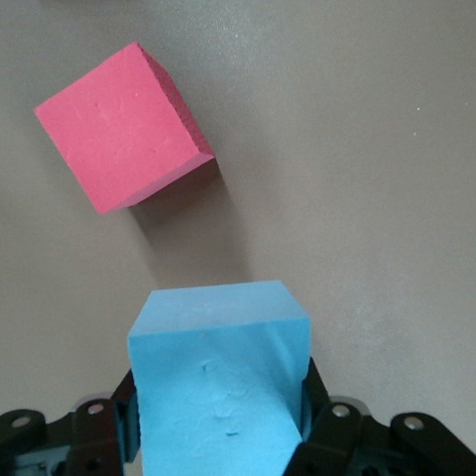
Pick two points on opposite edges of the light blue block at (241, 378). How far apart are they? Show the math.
Physical size ≈ 5.6 cm
Edge pixels: (134, 378), (303, 378)
Size in pixels = 303 − 134 = 169 px
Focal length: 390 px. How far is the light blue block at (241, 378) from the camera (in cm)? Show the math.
Depth = focal length × physical size / size in pixels = 390 × 5.6 / 169 = 12.9 cm
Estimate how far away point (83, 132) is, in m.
0.188
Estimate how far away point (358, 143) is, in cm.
24.1
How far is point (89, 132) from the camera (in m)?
0.188
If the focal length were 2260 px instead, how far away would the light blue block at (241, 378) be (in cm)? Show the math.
Depth = focal length × physical size / size in pixels = 2260 × 5.6 / 169 = 74.9 cm
